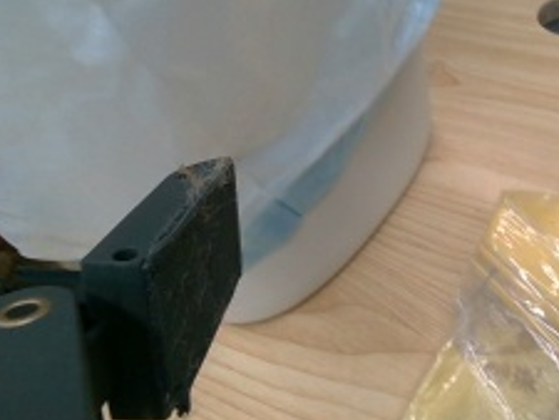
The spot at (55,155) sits 15 cm from the camera.
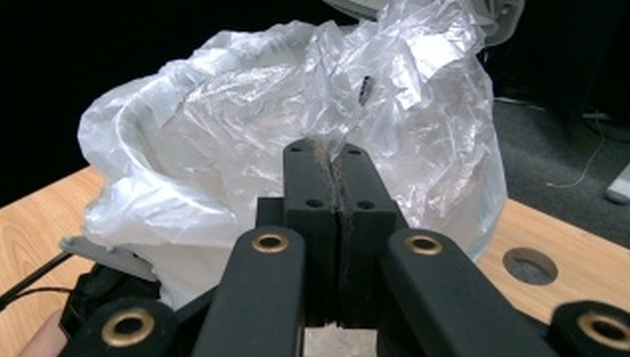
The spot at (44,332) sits 33 cm from the camera.
